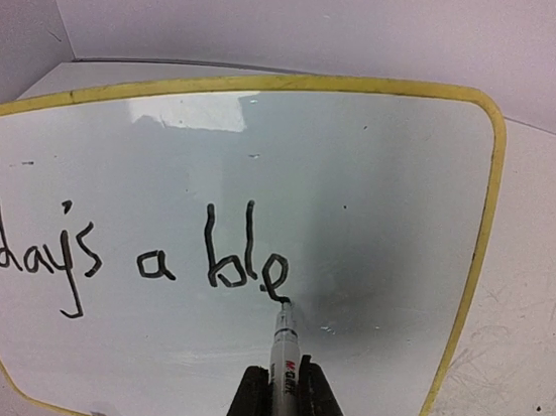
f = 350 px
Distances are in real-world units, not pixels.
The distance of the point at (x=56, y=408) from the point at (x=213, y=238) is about 0.201 meters.
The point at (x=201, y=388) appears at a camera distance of 0.171 meters.
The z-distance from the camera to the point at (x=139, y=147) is 0.123 meters.
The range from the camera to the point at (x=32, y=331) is 0.162 meters.
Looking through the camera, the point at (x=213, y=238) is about 0.136 meters away.
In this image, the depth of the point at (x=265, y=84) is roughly 0.115 meters.
